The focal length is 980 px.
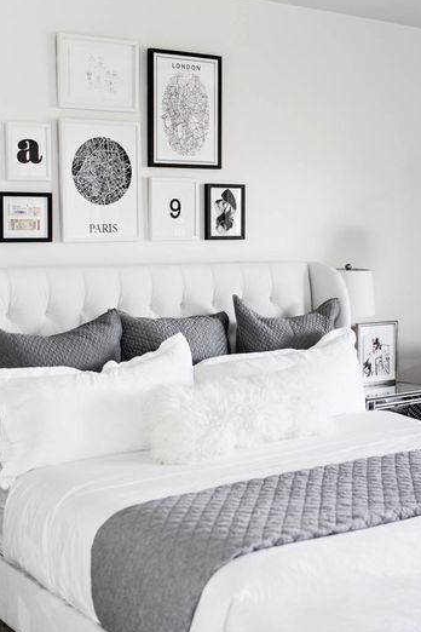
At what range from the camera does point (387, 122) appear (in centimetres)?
495

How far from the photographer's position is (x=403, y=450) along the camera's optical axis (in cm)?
336

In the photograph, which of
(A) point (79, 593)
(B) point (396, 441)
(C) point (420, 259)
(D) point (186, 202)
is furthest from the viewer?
(C) point (420, 259)

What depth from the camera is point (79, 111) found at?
4026 mm

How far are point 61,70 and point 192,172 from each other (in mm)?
754

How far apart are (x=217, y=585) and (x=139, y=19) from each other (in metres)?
2.68

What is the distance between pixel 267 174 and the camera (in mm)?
4582

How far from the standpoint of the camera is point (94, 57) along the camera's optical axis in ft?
13.2

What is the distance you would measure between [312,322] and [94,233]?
1.01 m

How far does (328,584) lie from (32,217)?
7.18ft

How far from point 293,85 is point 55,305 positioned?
1643 millimetres

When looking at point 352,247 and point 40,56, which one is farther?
point 352,247

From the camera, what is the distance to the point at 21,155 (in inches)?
153

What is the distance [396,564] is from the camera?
237 cm

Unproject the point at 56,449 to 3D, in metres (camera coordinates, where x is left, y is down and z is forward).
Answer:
(0.50, 0.44, 3.22)

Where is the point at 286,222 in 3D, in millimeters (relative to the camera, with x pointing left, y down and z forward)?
(-360, -446, 4656)

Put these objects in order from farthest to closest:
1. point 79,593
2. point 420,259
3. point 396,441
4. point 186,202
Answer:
point 420,259
point 186,202
point 396,441
point 79,593

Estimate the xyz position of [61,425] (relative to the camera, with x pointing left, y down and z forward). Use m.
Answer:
(0.49, 0.36, 3.24)

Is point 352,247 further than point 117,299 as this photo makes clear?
Yes

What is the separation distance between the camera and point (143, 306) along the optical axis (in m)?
4.06

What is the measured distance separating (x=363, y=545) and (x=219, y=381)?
3.75ft

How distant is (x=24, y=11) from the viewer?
386 centimetres

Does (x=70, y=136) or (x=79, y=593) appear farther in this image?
(x=70, y=136)
